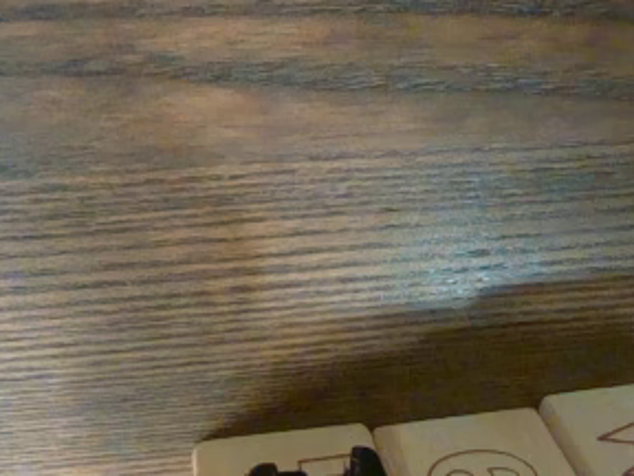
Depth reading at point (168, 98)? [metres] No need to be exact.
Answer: 0.09 m.
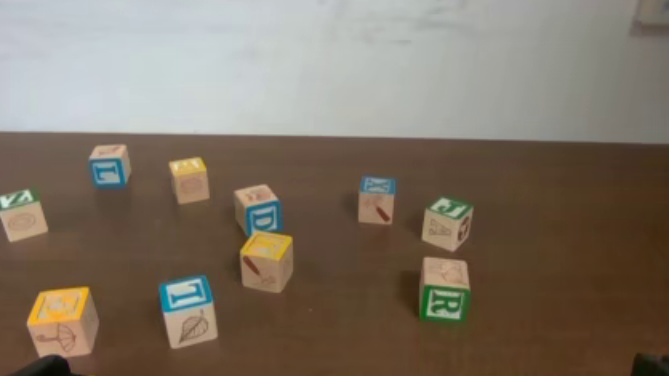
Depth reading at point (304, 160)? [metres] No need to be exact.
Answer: 0.58 m.
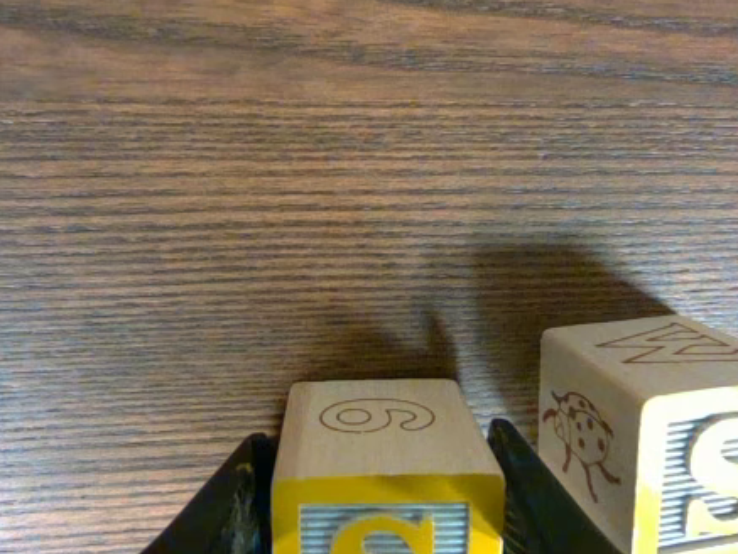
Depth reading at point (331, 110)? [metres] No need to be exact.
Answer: 0.09 m.
